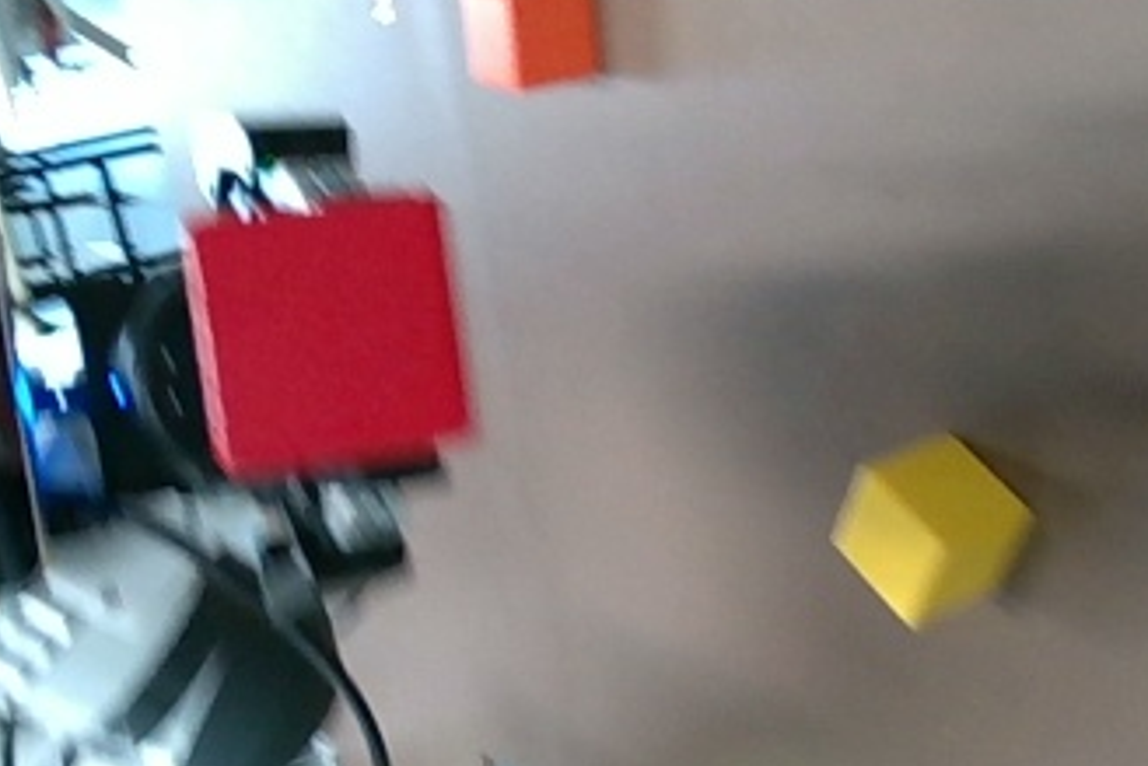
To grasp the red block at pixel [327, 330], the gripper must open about 4.1 cm.
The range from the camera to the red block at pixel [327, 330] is 21.6 cm.
